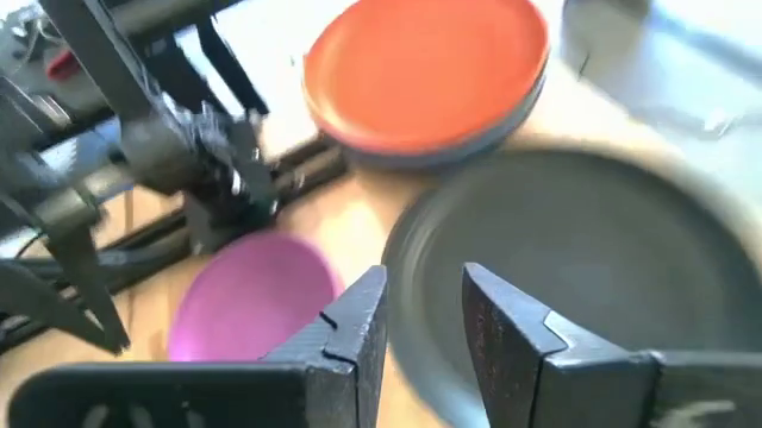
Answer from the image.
If this photo were printed as a transparency, would the dark grey plate located at [593, 235] appear on the left or right when viewed face-up?
=> right
Which half, bottom or top, does the purple plate located at [263, 289] occupy after the frame is given a three-quarter turn clockwise?
=> bottom
